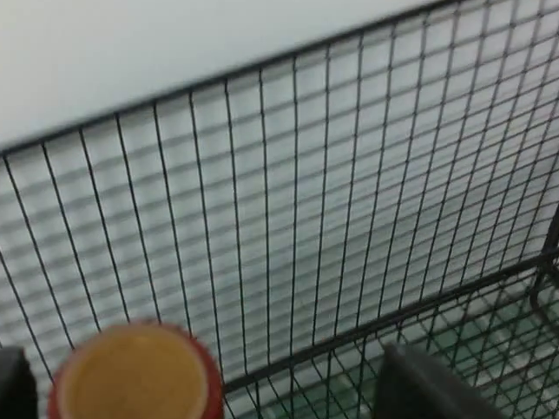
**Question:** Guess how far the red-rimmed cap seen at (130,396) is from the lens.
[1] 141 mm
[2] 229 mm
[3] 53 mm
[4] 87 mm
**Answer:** [1] 141 mm

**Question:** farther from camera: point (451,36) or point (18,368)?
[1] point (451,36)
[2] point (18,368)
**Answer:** [1] point (451,36)

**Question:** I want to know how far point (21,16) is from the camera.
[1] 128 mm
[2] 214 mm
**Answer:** [2] 214 mm

